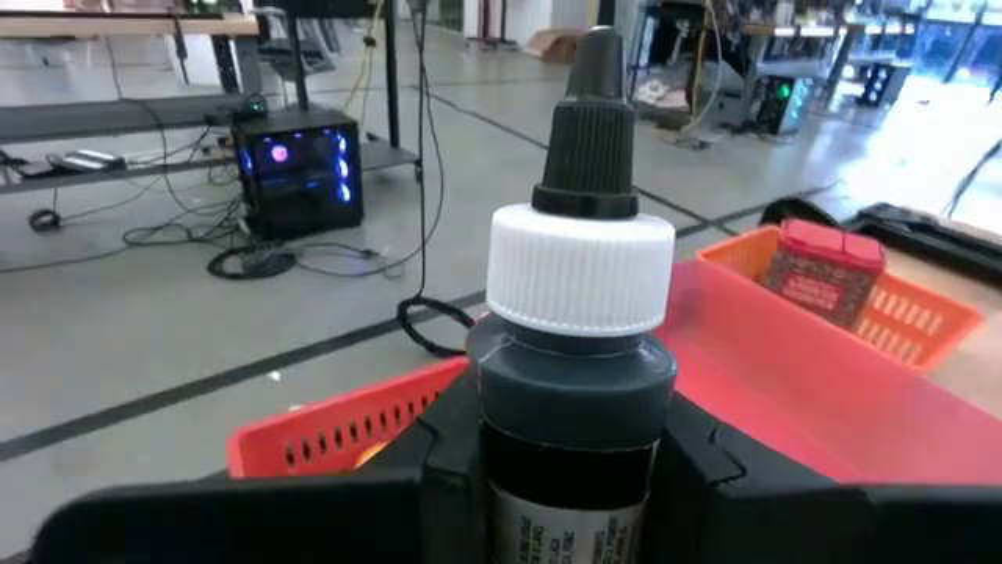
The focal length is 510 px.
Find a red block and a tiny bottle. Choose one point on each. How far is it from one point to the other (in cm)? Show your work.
Red block: pixel (813, 257), depth ≈ 33.4 cm
Tiny bottle: pixel (575, 298), depth ≈ 7.0 cm
Offset in the image plane ≈ 19.6 cm
Depth offset = 33.4 - 7.0 = 26.4 cm
Total distance = √(offset in the image plane² + depth offset²) = √(19.6² + 26.4²) = 32.9 cm
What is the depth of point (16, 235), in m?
1.98
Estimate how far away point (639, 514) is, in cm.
7.7
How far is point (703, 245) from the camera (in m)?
2.41
